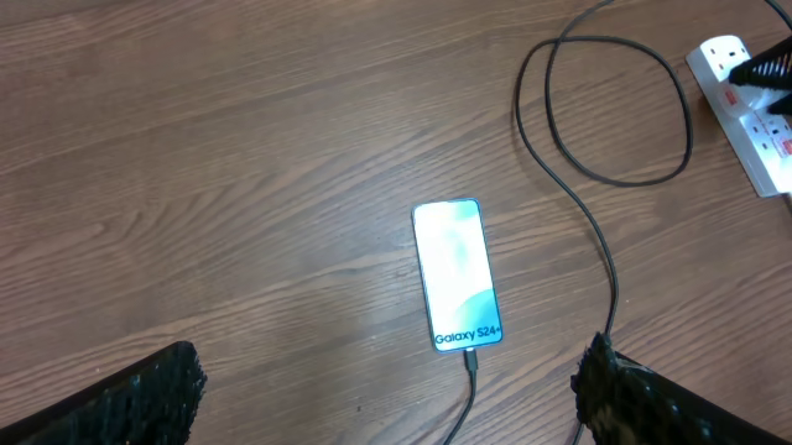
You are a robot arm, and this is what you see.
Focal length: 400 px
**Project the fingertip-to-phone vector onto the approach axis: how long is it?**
29.5cm.

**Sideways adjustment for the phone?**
Right 6.4cm.

